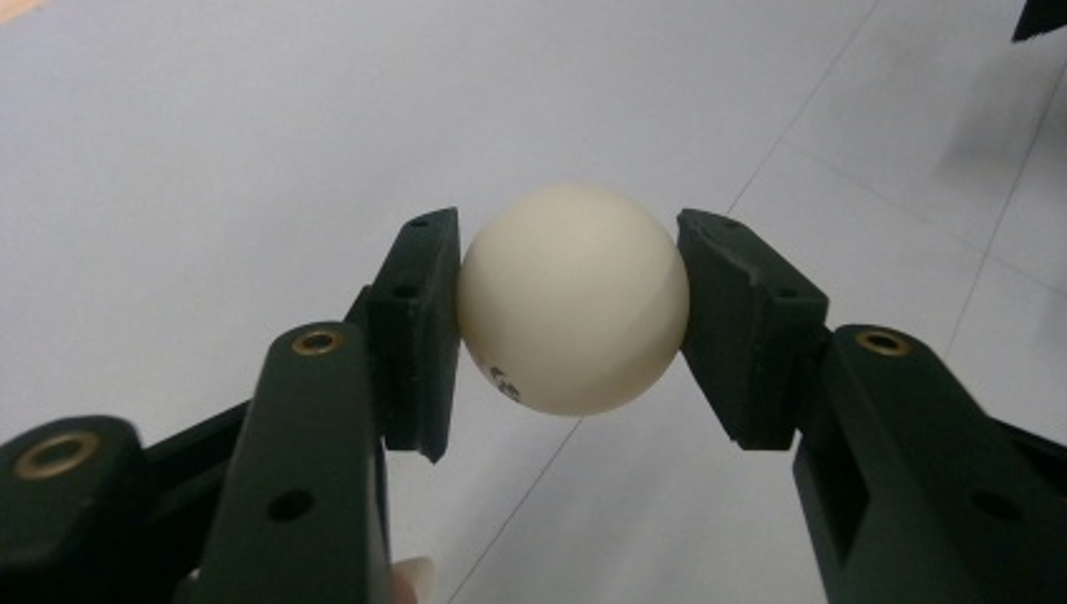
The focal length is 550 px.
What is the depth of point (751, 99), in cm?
25.3
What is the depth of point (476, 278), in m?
0.101
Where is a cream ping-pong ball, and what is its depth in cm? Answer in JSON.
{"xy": [572, 303], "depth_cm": 9.2}
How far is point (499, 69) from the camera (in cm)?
24.9
